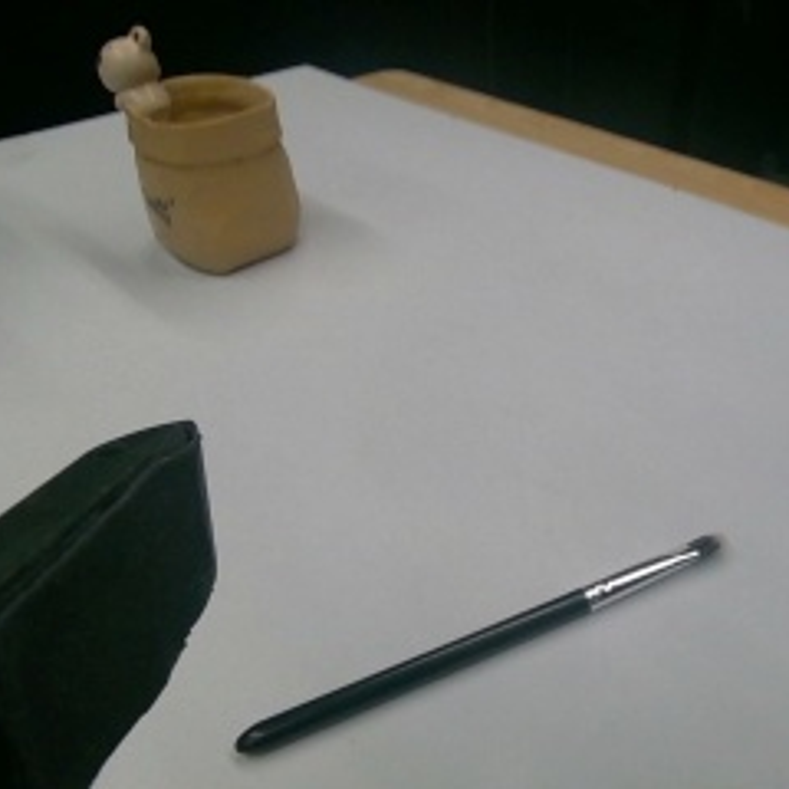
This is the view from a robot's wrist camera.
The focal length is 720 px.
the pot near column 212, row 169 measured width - 0.072 m
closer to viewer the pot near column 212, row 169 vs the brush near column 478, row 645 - the brush
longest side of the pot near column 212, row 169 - 0.104 m
